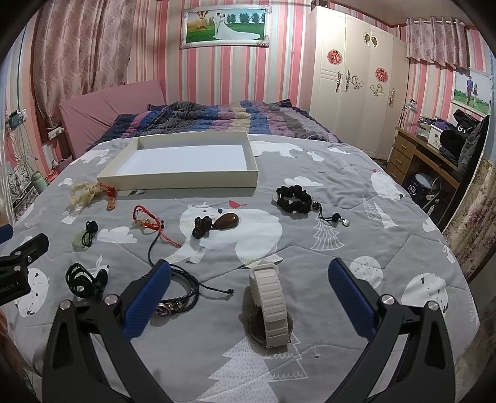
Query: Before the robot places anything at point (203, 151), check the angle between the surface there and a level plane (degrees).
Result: 1
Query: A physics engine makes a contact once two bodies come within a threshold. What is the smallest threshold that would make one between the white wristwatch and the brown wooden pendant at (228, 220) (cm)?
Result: 9.6
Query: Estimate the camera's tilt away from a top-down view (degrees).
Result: 53
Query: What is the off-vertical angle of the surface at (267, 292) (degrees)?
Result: 83
